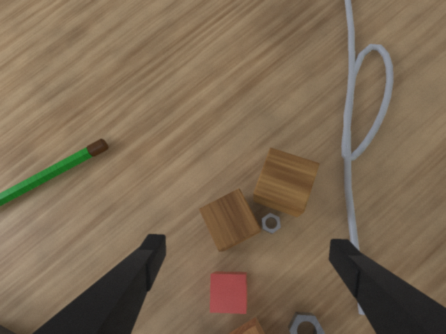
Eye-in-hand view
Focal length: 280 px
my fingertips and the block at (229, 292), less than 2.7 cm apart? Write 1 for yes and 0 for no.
0
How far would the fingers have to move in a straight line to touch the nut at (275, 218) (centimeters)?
7.5 cm
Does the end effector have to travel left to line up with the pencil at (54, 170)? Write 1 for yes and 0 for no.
1
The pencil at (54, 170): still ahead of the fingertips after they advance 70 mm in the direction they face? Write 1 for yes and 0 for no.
1
